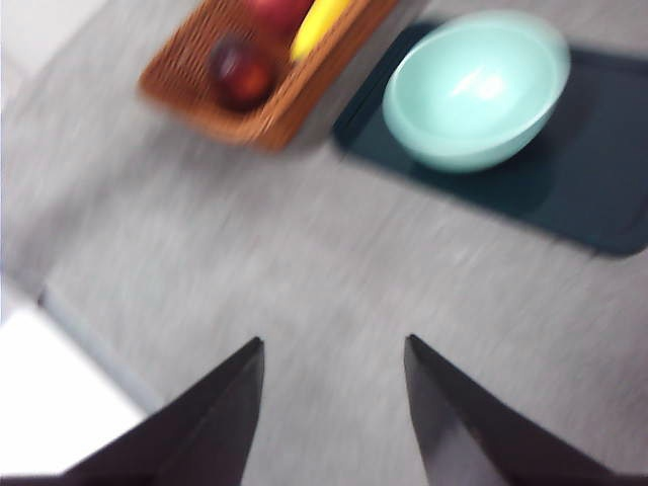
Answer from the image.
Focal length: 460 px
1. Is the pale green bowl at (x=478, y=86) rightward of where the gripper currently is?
yes
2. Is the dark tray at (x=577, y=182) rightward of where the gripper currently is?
yes
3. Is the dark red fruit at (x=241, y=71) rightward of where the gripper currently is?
no
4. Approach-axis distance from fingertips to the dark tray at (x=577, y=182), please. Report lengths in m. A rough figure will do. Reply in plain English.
Counting only the direction the gripper points, the dark tray at (x=577, y=182) is ahead of the jaw tips by 0.21 meters.
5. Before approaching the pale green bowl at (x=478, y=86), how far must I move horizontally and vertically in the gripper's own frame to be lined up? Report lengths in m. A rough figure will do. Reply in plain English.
The in-plane displacement from the gripper axis to the pale green bowl at (x=478, y=86) amounts to 0.12 meters right and 0.05 meters up.
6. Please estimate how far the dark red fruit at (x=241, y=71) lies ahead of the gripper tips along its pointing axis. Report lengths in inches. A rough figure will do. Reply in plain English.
Only counting the approach direction, the dark red fruit at (x=241, y=71) is forward of the fingertip plane by 14 inches.
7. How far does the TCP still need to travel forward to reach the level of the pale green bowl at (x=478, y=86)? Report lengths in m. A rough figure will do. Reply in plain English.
Moving straight along its axis, the tool tip reaches the level of the pale green bowl at (x=478, y=86) after 0.30 meters.
